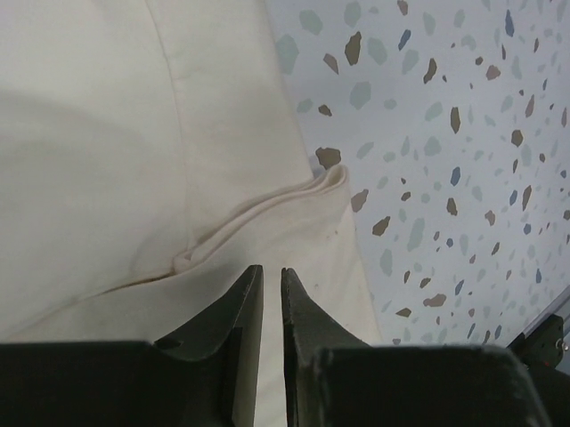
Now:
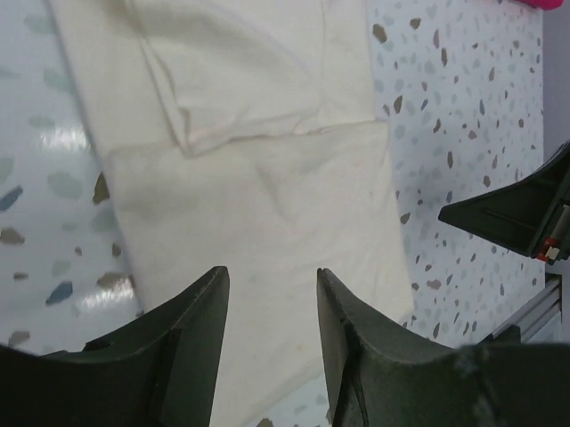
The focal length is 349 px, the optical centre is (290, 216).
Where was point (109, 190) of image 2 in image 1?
out of view
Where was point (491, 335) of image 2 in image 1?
[522, 335]
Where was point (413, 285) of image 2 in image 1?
[402, 311]
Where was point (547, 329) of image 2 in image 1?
out of view
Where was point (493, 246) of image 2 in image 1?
[527, 225]
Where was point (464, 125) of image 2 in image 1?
[478, 60]
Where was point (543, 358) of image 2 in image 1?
on the gripper
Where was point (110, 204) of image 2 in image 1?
out of view
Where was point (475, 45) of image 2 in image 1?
out of view
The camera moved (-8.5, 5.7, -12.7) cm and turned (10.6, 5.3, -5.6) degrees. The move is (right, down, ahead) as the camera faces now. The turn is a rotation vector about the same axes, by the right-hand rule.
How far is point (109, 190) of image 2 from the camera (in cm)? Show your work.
Same point in image 1: out of view, so can't triangulate
Estimated depth ≈ 20.8 cm
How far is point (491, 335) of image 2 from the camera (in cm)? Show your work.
Same point in image 1: (522, 335)
Lens distortion: small
Corrected for the turn = (522, 335) rotated by (-10.6, -5.3, 5.6) degrees = (480, 426)
Shift in y = 426 − 335 = 91 px
Pixels from centre = 426 − 216 = 210 px
Depth = (focal length × move down − pixels from centre × move ahead) ÷ shift = (349 × 5.7 − 210 × (-12.7)) ÷ 91 = (1989.3 − (-2667)) ÷ 91 = 4656.3 ÷ 91 = 51.2 cm
